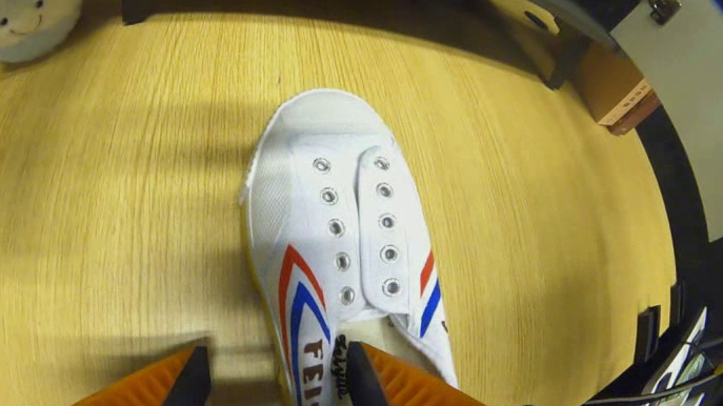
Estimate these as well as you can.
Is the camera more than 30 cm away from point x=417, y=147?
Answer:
nope
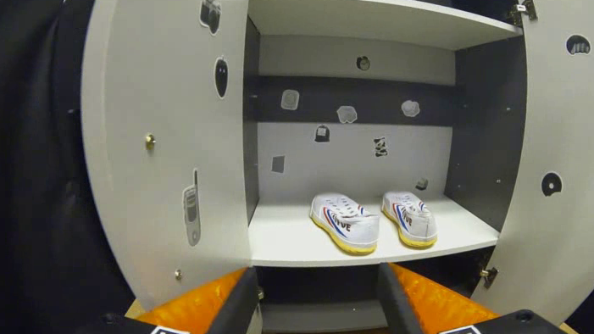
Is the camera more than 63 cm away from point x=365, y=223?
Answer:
nope
